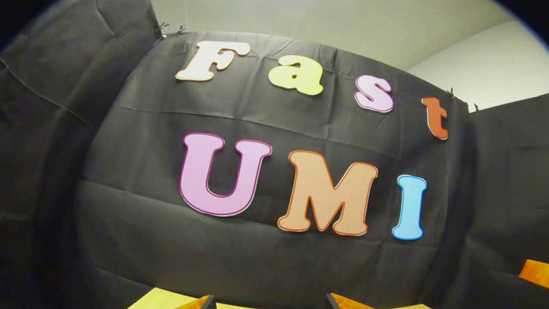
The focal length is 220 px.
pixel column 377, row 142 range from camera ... 31.0 in
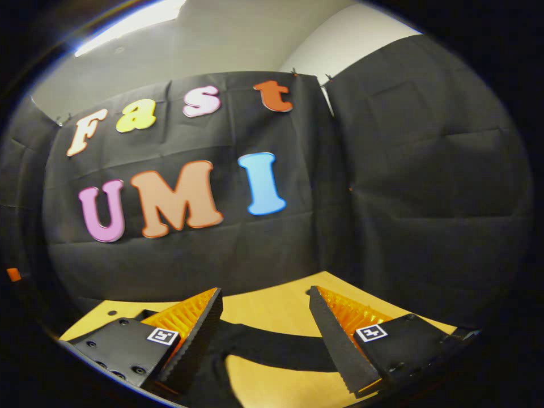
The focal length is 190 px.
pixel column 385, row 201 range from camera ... 30.2 in
